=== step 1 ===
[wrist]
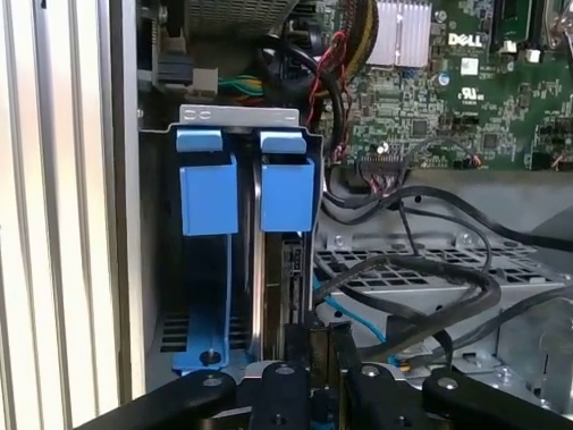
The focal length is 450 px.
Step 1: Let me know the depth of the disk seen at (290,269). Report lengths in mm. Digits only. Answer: 183
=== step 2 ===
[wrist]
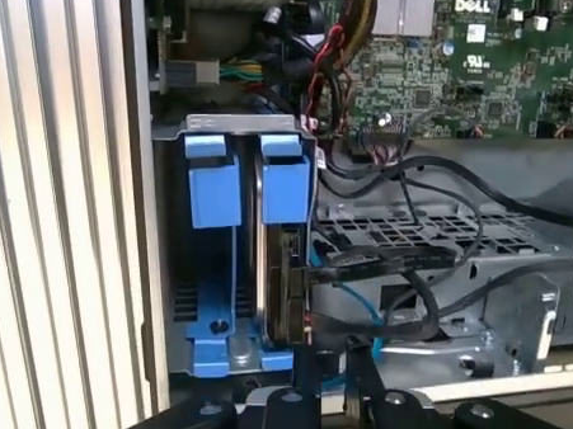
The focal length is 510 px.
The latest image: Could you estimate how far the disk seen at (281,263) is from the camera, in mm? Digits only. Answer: 232
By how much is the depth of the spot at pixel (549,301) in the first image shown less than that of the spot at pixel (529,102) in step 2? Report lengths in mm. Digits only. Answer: 143
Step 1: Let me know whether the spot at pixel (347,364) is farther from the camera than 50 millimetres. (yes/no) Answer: yes
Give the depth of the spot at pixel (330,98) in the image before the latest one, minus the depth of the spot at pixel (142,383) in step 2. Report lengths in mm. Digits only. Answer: -146
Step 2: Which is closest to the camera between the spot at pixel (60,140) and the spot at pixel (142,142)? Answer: spot at pixel (142,142)
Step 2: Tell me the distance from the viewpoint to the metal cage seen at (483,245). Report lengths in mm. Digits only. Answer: 330
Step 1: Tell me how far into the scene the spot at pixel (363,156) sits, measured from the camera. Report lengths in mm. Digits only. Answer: 316
